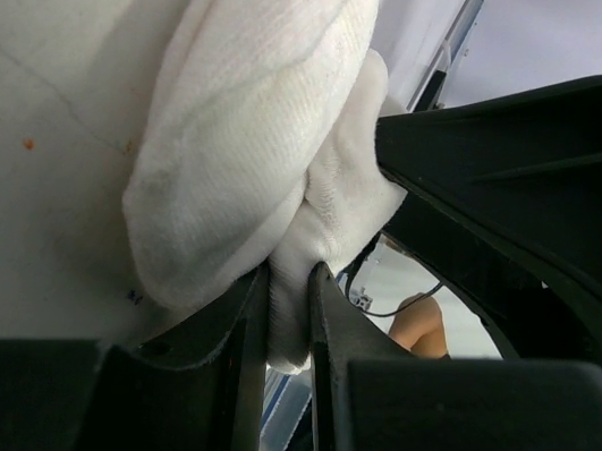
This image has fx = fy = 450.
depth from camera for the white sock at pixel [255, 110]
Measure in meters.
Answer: 0.086 meters
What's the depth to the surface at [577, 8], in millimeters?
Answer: 473 millimeters
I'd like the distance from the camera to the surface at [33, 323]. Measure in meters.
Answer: 0.066 meters
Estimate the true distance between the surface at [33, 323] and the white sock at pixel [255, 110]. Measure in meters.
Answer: 0.052 meters
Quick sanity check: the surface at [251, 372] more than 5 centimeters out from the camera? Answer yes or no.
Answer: yes
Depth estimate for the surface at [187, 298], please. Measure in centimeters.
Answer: 10.6 centimeters
